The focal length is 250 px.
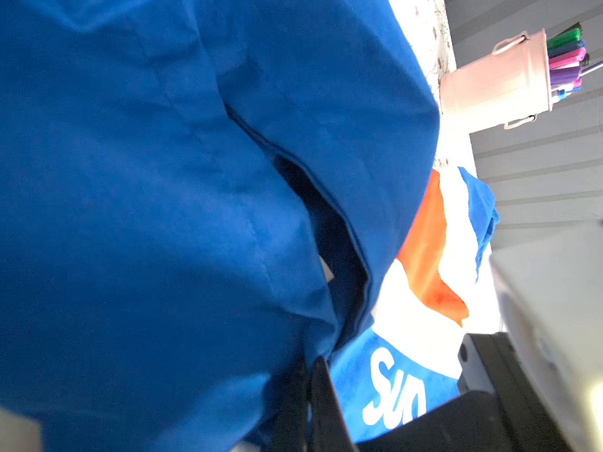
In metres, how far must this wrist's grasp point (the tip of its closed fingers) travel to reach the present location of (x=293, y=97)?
0.098

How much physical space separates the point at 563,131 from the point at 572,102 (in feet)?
0.151

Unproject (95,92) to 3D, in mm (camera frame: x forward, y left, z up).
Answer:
(66, 53, 32)

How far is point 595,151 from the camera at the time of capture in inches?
17.14

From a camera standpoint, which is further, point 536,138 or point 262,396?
point 536,138

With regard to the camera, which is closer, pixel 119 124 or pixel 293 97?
pixel 119 124

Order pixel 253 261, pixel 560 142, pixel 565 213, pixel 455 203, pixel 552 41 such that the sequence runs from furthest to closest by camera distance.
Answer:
pixel 565 213
pixel 560 142
pixel 552 41
pixel 455 203
pixel 253 261

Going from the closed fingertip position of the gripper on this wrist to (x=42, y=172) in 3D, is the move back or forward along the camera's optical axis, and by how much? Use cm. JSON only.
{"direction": "back", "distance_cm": 3.4}

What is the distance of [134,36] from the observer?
7.2 centimetres

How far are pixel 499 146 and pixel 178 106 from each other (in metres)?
0.642

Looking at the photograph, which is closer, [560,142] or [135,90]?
[135,90]

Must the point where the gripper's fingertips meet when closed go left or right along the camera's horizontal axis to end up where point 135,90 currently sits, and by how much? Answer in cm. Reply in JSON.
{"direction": "left", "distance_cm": 4.9}

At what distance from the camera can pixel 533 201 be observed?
0.522 m

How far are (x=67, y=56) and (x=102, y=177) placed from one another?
0.028m

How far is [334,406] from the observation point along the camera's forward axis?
69 mm

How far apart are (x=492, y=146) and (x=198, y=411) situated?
65.8 centimetres

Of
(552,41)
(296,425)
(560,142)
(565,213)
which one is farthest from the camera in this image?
(565,213)

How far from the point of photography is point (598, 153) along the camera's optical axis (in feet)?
1.427

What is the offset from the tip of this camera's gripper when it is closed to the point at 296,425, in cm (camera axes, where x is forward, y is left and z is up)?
(-3.1, 0.4, 0.3)

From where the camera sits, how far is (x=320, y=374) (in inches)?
3.21

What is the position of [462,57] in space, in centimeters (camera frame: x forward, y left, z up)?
(49.0, -31.9, 31.1)

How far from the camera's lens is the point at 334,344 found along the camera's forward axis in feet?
0.377

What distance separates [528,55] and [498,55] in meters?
0.035

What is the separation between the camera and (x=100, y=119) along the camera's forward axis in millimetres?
66

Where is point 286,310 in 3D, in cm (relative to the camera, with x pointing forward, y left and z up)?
(10.2, 0.6, -3.2)

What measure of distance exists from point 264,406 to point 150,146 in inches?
3.63

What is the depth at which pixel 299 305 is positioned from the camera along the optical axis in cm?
10.5
